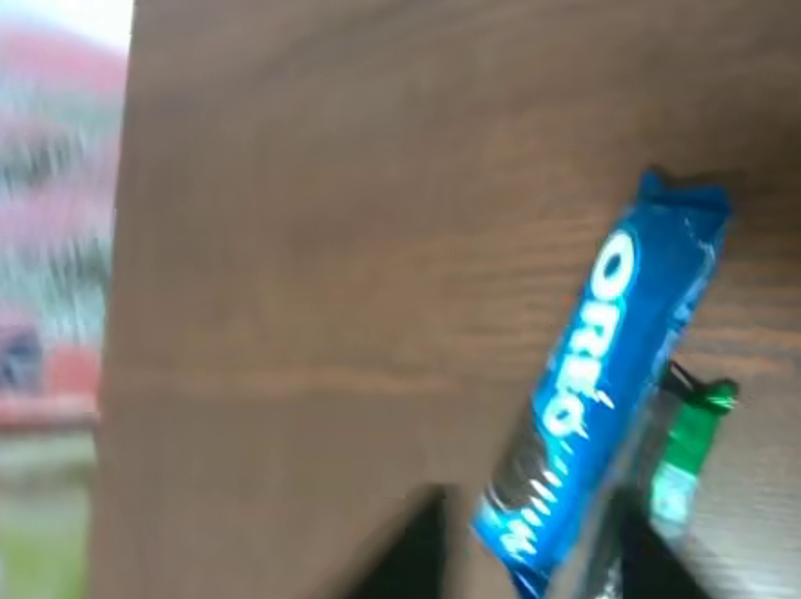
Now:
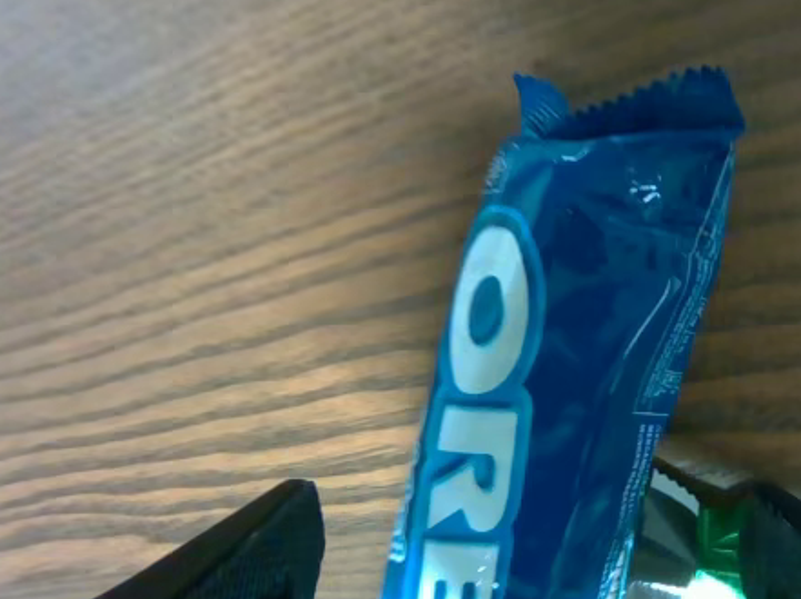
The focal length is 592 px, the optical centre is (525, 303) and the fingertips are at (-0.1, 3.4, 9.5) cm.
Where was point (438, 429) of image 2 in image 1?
[581, 307]
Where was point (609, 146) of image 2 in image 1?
[677, 211]
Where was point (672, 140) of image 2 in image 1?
[702, 214]
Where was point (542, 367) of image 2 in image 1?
[632, 296]
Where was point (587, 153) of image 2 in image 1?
[667, 212]
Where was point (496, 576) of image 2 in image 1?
[595, 374]
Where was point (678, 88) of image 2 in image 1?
[706, 191]
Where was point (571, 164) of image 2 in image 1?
[659, 215]
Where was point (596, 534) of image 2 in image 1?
[640, 367]
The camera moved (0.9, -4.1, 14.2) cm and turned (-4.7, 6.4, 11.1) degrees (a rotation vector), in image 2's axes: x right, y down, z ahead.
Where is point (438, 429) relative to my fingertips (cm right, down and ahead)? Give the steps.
In image 1: (581, 307)
Lens distortion: small
Corrected for the turn = (581, 307) rotated by (4.7, -6.4, -11.1) degrees = (510, 254)
Disparity in y = 254 - 429 = -175 px
Pixels from centre = 254 - 303 = -49 px
Depth = (focal length * move down - pixels from centre * move ahead) / disparity = (592 * (-4.1) - (-49) * 14.2) / (-175) = (-2427.2 - (-695.8)) / (-175) = -1731.4 / (-175) = 9.9 cm
Right of the camera = (x - centre x) * depth / focal length = (438 - 525) * 9.9 / 592 = -1.5 cm
Down from the camera = (y - centre y) * depth / focal length = (429 - 303) * 9.9 / 592 = 2.1 cm
Offset = (right, down, depth) - fingertips = (-1.5, 2.1, 9.9) - (-0.1, 3.4, 9.5) = (-1.4, -1.3, 0.4) cm
Between the fingers? maybe
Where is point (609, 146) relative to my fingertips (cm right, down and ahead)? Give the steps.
In image 1: (677, 211)
Lens distortion: small, but the parallax is too slight for a reliable depth
Depth by eye: about 9.7 cm
Right of the camera = (x - centre x) * depth / focal length = (609 - 525) * 9.7 / 592 = 1.4 cm
Down from the camera = (y - centre y) * depth / focal length = (146 - 303) * 9.7 / 592 = -2.6 cm
Offset = (right, down, depth) - fingertips = (1.4, -2.6, 9.7) - (-0.1, 3.4, 9.5) = (1.5, -6.0, 0.2) cm
Between the fingers? no
